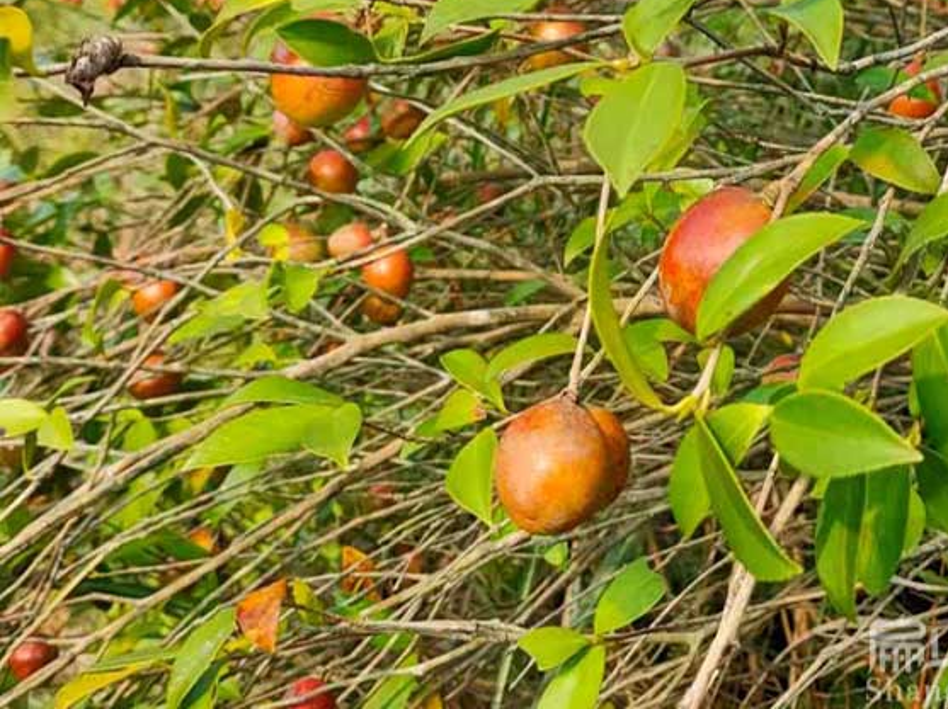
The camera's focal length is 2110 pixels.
the green leaf @ 499,94 distance from lens	0.605 m
the large ripe fruit @ 710,254 width (real)	0.041 m
